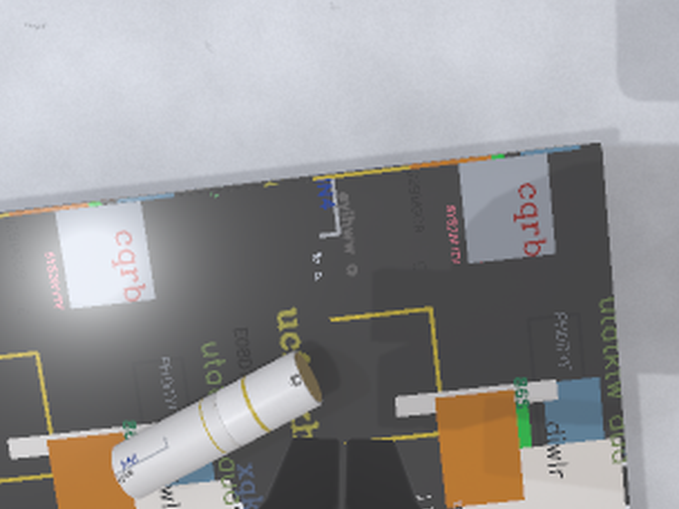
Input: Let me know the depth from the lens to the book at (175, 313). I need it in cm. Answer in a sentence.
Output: The depth is 18.1 centimetres.
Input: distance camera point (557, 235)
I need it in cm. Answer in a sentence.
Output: The depth is 17.5 centimetres.
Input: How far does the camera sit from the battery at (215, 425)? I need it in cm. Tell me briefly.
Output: Somewhere near 17.0 centimetres.
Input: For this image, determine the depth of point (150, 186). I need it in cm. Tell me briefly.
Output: Close to 21.0 centimetres.
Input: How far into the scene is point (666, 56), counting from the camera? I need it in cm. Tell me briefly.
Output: Around 20.0 centimetres.
